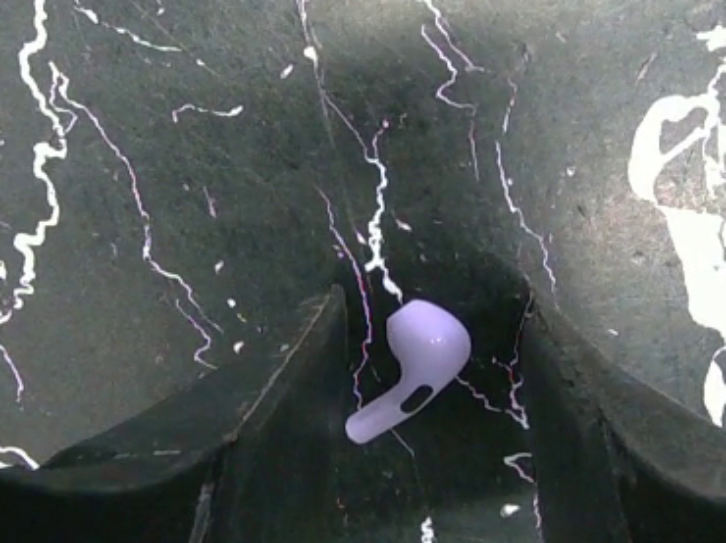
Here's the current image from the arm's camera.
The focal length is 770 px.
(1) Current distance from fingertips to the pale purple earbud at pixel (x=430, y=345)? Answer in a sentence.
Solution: Measured from the fingertips, the pale purple earbud at pixel (x=430, y=345) is 0.6 centimeters away.
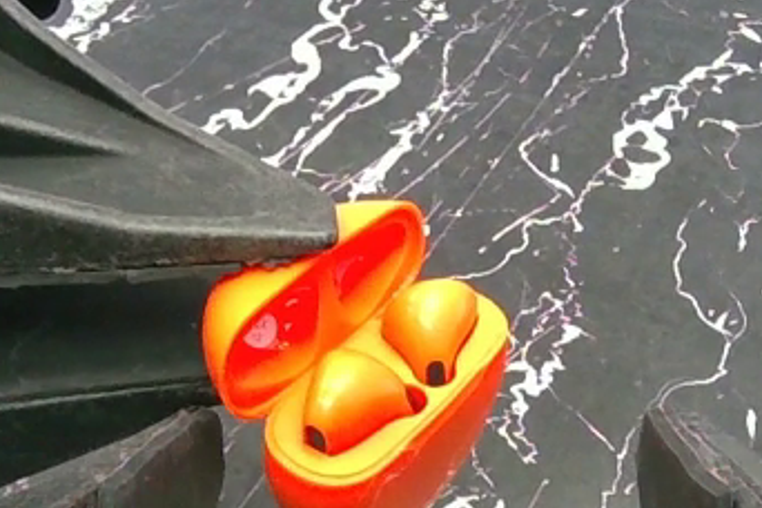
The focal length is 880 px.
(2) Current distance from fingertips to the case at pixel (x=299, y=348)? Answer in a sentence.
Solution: Measured from the fingertips, the case at pixel (x=299, y=348) is 2.8 centimeters away.
